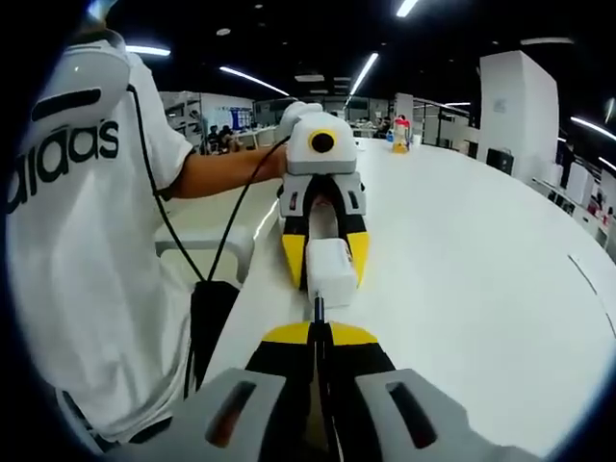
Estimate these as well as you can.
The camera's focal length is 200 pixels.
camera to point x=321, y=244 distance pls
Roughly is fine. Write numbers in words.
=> seven inches
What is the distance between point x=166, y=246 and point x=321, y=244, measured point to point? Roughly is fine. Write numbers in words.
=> eighteen inches
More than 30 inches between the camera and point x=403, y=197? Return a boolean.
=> false
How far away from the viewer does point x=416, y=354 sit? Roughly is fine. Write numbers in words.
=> four inches
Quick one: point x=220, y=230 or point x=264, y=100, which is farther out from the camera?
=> point x=264, y=100
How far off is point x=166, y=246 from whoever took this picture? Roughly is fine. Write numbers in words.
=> sixteen inches
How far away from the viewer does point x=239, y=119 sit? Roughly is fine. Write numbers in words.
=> two hundred eighteen inches
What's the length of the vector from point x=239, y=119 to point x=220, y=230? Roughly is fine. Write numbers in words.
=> two hundred sixty-eight inches
